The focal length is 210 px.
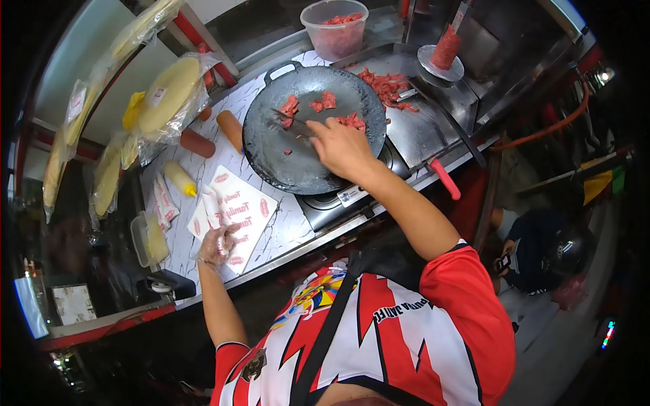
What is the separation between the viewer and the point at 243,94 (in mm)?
643

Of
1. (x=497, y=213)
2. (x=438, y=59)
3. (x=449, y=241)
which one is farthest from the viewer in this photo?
(x=497, y=213)

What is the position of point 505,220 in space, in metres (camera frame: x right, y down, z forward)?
(1.173, 0.096, 0.949)

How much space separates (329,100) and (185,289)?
70.7 cm

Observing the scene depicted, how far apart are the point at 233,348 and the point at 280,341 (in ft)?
0.62

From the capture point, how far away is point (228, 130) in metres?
0.59

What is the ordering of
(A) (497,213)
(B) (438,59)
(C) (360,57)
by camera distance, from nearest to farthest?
(B) (438,59), (C) (360,57), (A) (497,213)

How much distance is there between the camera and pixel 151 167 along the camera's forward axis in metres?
0.68

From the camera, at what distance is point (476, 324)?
161 millimetres

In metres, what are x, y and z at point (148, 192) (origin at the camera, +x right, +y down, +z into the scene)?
(-0.753, -0.056, 0.660)

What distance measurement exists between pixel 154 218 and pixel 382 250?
0.83m

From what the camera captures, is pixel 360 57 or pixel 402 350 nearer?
pixel 402 350

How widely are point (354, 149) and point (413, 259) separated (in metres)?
0.31

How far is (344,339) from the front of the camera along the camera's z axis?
9.01 inches

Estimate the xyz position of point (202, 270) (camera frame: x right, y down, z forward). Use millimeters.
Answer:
(-335, 182, 487)

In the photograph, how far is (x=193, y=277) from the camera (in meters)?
0.59

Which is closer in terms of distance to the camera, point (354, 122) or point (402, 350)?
point (402, 350)

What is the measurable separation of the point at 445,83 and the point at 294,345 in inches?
26.00

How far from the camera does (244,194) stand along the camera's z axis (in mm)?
590

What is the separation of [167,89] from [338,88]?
0.43 m

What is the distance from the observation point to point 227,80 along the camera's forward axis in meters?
0.61

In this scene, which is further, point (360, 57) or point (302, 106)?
point (360, 57)

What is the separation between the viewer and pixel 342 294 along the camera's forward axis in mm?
347
